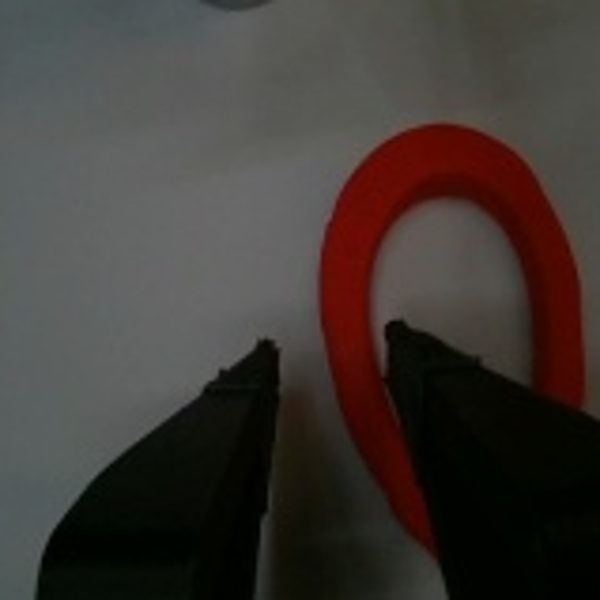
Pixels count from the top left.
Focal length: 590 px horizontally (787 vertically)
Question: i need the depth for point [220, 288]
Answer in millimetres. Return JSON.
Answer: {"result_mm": 166}

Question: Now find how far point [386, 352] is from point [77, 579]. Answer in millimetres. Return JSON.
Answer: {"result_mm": 99}

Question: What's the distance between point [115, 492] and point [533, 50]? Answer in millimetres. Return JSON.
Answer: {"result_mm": 148}

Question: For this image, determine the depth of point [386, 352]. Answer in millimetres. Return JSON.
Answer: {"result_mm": 157}

